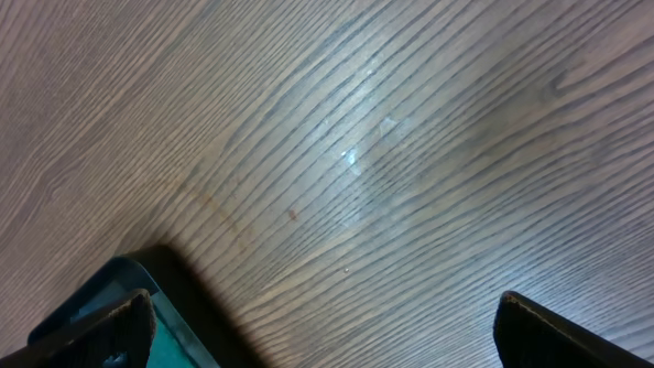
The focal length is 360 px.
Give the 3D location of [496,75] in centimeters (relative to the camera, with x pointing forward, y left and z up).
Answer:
(23.2, -11.0, 7.1)

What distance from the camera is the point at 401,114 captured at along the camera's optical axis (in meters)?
0.252

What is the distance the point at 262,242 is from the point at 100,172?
171 mm

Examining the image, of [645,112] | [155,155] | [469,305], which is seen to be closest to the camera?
[645,112]

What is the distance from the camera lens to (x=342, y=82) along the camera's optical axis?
0.257 metres

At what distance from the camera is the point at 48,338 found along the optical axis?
66mm

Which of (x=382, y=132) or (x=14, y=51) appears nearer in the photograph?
(x=382, y=132)

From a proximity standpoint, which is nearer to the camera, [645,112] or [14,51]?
[645,112]

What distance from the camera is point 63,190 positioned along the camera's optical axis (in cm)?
34.6

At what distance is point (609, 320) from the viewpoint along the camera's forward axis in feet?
0.808

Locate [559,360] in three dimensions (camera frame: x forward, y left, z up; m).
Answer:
(0.072, -0.046, -0.035)

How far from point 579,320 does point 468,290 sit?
0.075 meters

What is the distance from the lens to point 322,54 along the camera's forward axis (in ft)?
0.842

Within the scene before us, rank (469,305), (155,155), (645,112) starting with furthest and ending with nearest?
(155,155) > (469,305) > (645,112)

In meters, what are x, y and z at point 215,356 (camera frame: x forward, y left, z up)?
(0.284, 0.089, -0.137)

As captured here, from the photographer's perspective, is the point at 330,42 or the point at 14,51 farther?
the point at 14,51

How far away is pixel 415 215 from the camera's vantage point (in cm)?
26.5

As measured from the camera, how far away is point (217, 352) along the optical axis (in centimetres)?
29.0

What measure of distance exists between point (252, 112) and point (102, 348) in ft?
0.736

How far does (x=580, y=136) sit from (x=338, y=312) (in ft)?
0.710

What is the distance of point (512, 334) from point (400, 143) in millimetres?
181

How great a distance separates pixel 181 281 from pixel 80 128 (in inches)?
6.73

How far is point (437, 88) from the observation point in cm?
24.2
